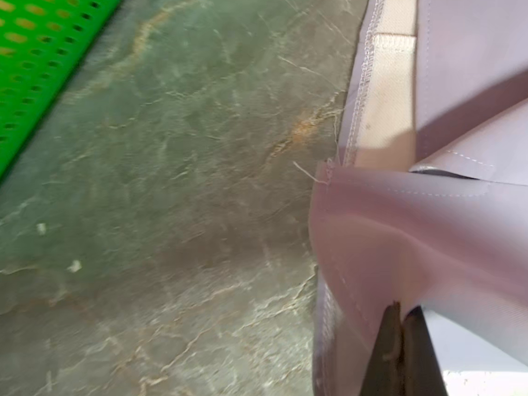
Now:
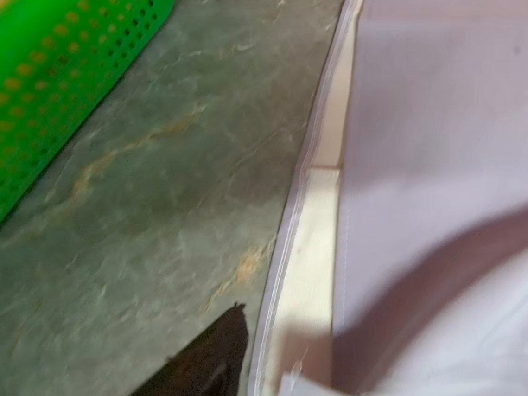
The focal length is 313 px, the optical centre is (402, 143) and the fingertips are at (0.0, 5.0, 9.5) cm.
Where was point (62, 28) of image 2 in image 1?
out of view
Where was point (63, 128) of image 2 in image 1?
out of view
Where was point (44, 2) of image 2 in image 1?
out of view
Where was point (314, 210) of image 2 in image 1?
[384, 81]
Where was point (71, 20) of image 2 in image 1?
out of view
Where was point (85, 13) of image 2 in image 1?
out of view
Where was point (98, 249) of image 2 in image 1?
[158, 104]
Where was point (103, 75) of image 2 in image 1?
out of view
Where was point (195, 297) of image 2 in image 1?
[250, 157]
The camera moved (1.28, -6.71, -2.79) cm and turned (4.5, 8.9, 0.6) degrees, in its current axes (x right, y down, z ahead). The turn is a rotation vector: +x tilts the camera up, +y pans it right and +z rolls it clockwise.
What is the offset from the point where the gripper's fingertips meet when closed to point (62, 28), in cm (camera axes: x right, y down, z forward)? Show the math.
Match in image 1: out of view, so can't triangulate
Depth ~ 14.5 cm
Right of the camera ~ -15.8 cm
Down from the camera ~ -5.0 cm
From the fingertips = (right, down, depth) - fingertips = (-15.8, -5.0, 14.5) - (0.0, 5.0, 9.5) = (-15.8, -10.0, 5.0) cm
Between the fingers? no
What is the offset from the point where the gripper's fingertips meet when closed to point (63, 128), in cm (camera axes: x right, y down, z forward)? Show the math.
Match in image 1: out of view, so can't triangulate
Depth ~ 18.2 cm
Right of the camera = (x - centre x) * depth / focal length = (63 - 402) * 18.2 / 313 = -19.7 cm
Down from the camera = (y - centre y) * depth / focal length = (128 - 143) * 18.2 / 313 = -0.9 cm
From the fingertips = (right, down, depth) - fingertips = (-19.7, -0.9, 18.2) - (0.0, 5.0, 9.5) = (-19.7, -5.9, 8.7) cm
Between the fingers? no
